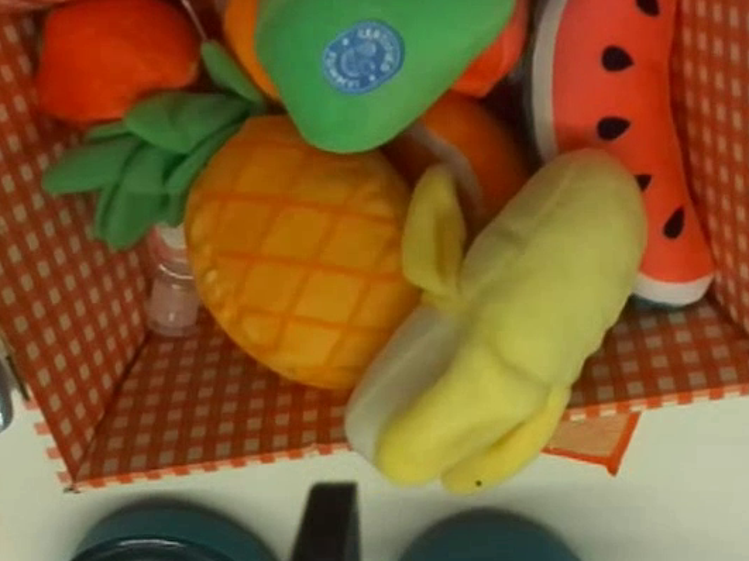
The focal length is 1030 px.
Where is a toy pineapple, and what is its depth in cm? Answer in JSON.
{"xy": [301, 255], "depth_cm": 33.5}
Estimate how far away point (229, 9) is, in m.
0.352
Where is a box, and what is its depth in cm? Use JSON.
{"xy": [201, 453], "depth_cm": 37.2}
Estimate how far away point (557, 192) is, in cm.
32.5
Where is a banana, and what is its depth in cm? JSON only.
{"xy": [539, 289], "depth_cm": 31.3}
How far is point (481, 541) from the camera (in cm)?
48.4
